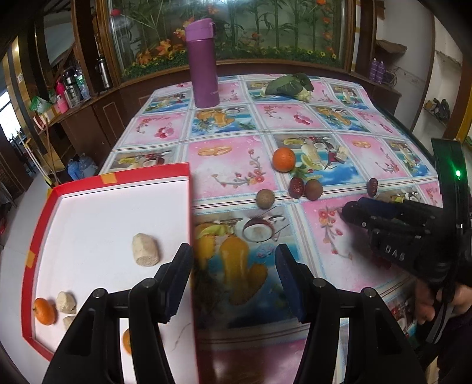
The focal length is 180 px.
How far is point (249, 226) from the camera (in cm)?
19.8
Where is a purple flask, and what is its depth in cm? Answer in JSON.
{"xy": [207, 78], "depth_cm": 34.6}
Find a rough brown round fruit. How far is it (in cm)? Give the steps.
Pixel: (264, 198)
Edges: (265, 188), (265, 208)
Size in pixels = 208 − 188 = 20 px
True size ≈ 2.2 cm
Depth = focal length × true size / size in pixels = 180 × 2.2 / 20 = 19.8 cm
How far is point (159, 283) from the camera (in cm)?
7.6
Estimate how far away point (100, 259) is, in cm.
16.1
